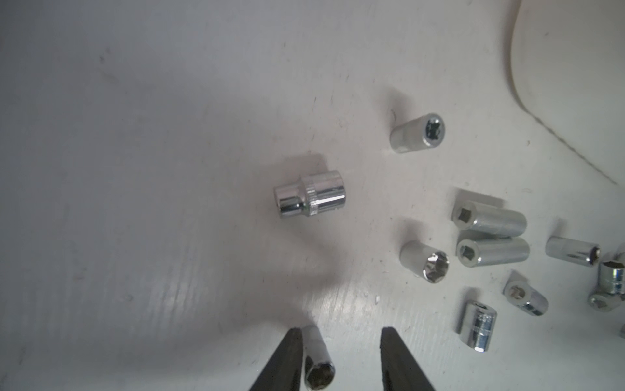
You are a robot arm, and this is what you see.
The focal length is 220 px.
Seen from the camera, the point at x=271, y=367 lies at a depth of 7 cm.
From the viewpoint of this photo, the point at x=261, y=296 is 11 cm away.
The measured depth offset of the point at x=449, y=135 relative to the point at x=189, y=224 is 4 cm.
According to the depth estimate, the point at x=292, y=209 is 10 cm from the camera.
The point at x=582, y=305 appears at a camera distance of 21 cm.
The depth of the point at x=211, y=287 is 10 cm.
